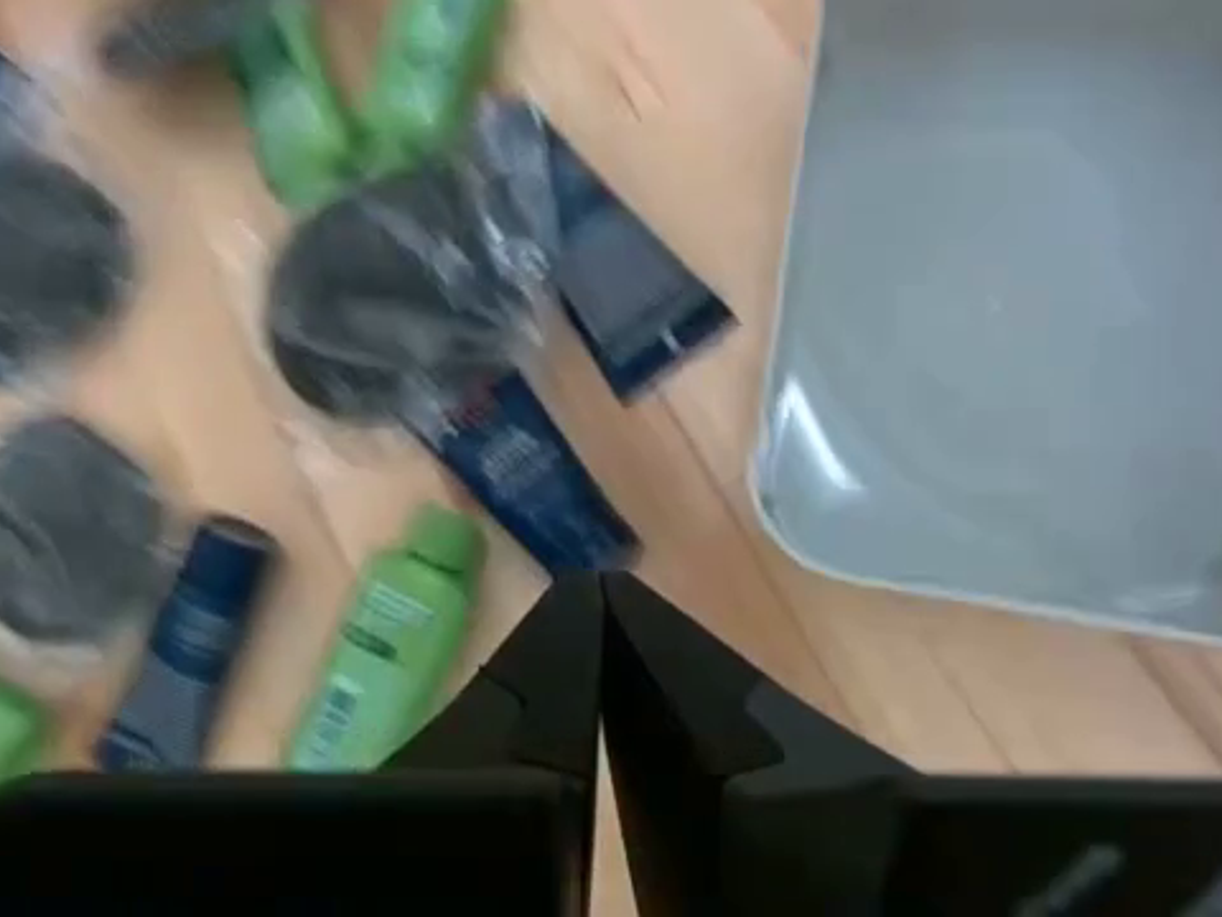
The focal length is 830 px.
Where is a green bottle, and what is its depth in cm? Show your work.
Pixel: (383, 635)
Edge pixels: (341, 625), (448, 671)
Span in pixels = √((448 - 341)² + (671 - 625)²) = 116 px
Actual span ≈ 3.6 cm
Distance from the camera = focal length × actual span / span in pixels = 830 × 3.6 / 116 = 25.8 cm
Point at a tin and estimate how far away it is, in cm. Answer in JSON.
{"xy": [372, 301], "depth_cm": 28.1}
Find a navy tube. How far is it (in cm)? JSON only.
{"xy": [520, 472], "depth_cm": 25.6}
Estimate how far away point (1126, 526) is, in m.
0.235
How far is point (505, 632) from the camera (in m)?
0.273
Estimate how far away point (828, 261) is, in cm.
26.7
